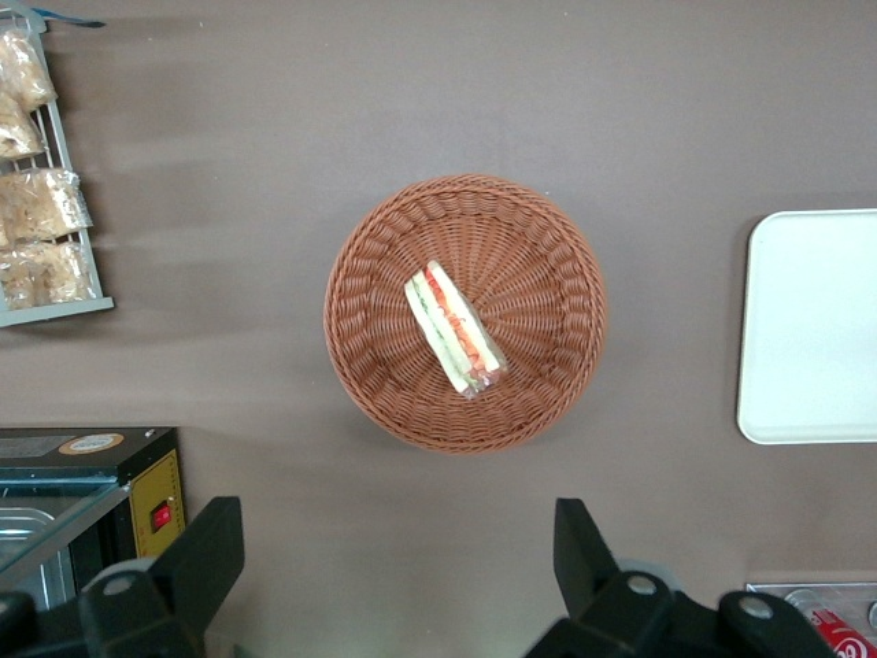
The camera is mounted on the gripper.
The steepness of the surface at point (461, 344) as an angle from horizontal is 41°.
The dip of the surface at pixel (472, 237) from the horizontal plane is 1°.
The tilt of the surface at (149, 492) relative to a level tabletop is 87°.
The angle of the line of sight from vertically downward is 9°.
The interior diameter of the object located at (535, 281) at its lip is 275 mm.
